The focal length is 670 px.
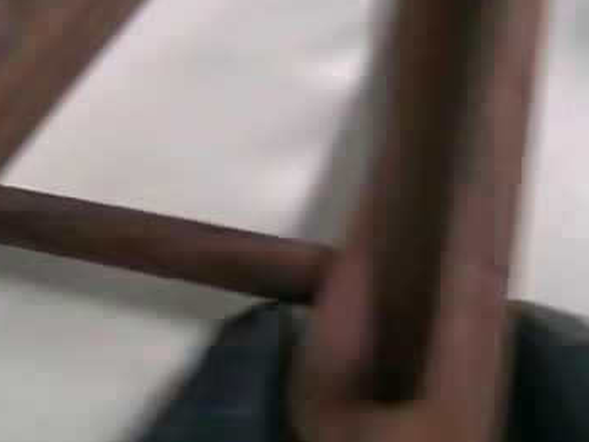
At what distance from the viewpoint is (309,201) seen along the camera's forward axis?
126 mm

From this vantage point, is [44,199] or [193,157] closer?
[44,199]

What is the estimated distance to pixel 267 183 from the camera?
0.429ft

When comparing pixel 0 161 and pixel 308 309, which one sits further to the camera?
pixel 0 161

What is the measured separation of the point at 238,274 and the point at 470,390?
0.036 metres

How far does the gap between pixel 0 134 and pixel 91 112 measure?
2.6 centimetres

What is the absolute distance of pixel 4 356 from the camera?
106 mm

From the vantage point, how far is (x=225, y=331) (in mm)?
84

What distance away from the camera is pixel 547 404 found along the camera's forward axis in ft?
0.232

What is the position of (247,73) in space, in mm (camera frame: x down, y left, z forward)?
(-34, 11, 156)

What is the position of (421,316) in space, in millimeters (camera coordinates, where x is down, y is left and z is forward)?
(10, -13, 66)

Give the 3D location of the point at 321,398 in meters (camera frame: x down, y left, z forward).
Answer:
(0.020, -0.003, 0.075)

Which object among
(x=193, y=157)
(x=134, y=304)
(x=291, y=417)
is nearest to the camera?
(x=291, y=417)

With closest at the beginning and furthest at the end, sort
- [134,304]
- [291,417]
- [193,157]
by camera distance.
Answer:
[291,417] → [134,304] → [193,157]

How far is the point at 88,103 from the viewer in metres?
0.151

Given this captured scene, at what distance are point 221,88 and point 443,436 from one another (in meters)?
0.104

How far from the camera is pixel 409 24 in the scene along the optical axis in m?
0.050

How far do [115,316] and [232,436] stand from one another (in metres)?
0.047

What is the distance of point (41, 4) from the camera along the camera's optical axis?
0.475 ft

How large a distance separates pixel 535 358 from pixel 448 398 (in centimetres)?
1.2

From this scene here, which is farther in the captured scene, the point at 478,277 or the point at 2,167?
the point at 2,167

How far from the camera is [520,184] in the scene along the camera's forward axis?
0.098 m

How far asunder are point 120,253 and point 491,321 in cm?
5.4
